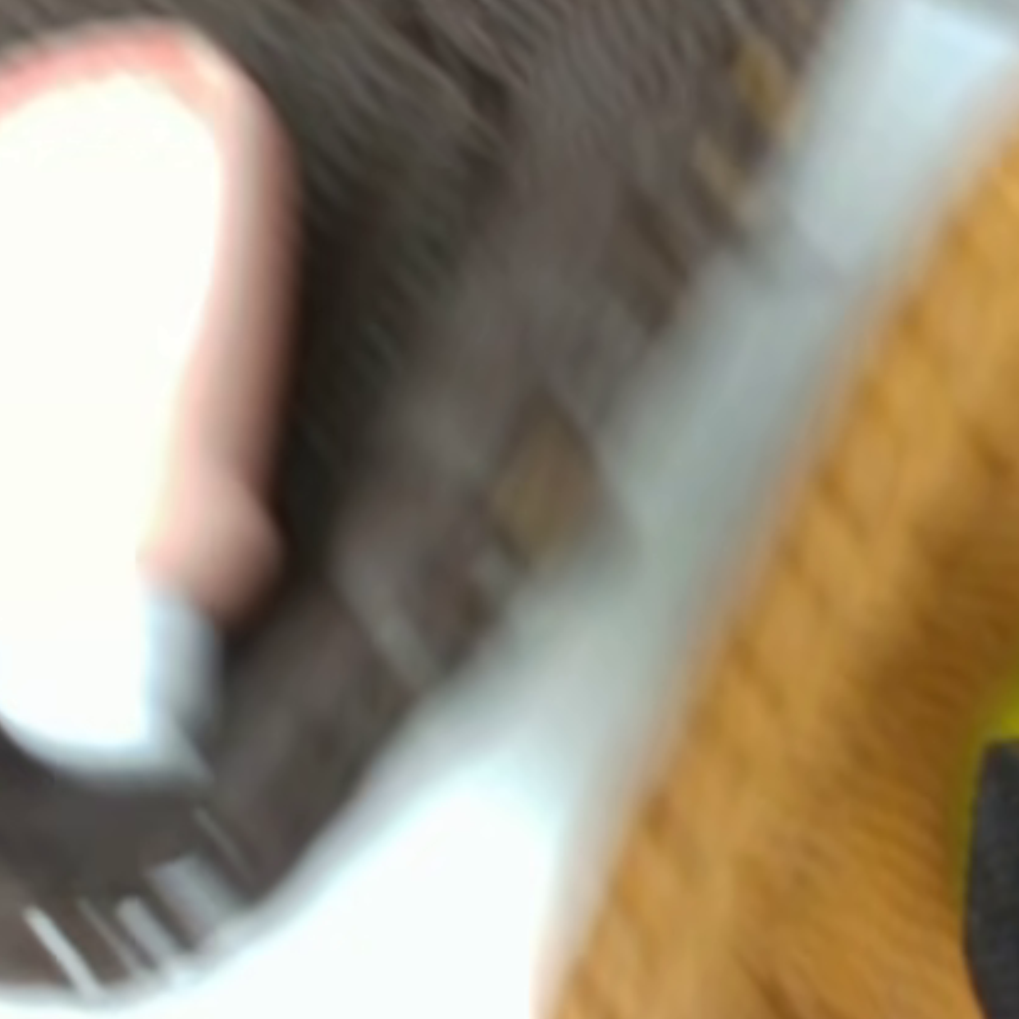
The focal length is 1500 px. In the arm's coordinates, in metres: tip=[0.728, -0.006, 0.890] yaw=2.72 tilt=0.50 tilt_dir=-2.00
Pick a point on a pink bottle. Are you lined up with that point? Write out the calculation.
Pink bottle: at (94, 552)
Going straight down, the gripper lands at: (359, 701)
Offset right in the image ≈ -0.042 m
Offset up in the image ≈ 0.026 m
Image right, in the arm's axes = (cos(yaw), sin(yaw)) = (cos(2.72), sin(2.72)) = (-0.912, 0.409)
Image up, in the arm's axes = (-sin(yaw), cos(yaw)) = (-0.409, -0.912)
Move = offset right × image right + offset up × image up = -0.042 × (-0.912, 0.409) + 0.026 × (-0.409, -0.912) = (0.028, -0.041) m
Target = tip + move = (0.728, -0.006) + (0.028, -0.041) = (0.756, -0.047) m
Length of the move = √(0.028² + (-0.041)²) = 0.050 m
Lined up (within 0.02 m)? 0.050 ≥ 0.02, so no
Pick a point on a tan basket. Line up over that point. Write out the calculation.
Tan basket: at (791, 904)
Going straight down, the gripper lands at: (359, 701)
Offset right in the image ≈ 0.069 m
Offset up in the image ≈ -0.030 m
Image right, in the arm's axes = (cos(yaw), sin(yaw)) = (cos(2.72), sin(2.72)) = (-0.912, 0.409)
Image up, in the arm's axes = (-sin(yaw), cos(yaw)) = (-0.409, -0.912)
Move = offset right × image right + offset up × image up = 0.069 × (-0.912, 0.409) + (-0.030) × (-0.409, -0.912) = (-0.051, 0.056) m
Target = tip + move = (0.728, -0.006) + (-0.051, 0.056) = (0.677, 0.050) m
Length of the move = √((-0.051)² + 0.056²) = 0.076 m
Lined up to begin with (within 0.02 m)? 0.076 ≥ 0.02, so no
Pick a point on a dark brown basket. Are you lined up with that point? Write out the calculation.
Dark brown basket: at (527, 60)
Going straight down, the gripper lands at: (359, 701)
Offset right in the image ≈ 0.030 m
Offset up in the image ≈ 0.116 m
Image right, in the arm's axes = (cos(yaw), sin(yaw)) = (cos(2.72), sin(2.72)) = (-0.912, 0.409)
Image up, in the arm's axes = (-sin(yaw), cos(yaw)) = (-0.409, -0.912)
Move = offset right × image right + offset up × image up = 0.030 × (-0.912, 0.409) + 0.116 × (-0.409, -0.912) = (-0.075, -0.094) m
Target = tip + move = (0.728, -0.006) + (-0.075, -0.094) = (0.653, -0.100) m
Length of the move = √((-0.075)² + (-0.094)²) = 0.120 m
Lined up (within 0.02 m)? 0.120 ≥ 0.02, so no
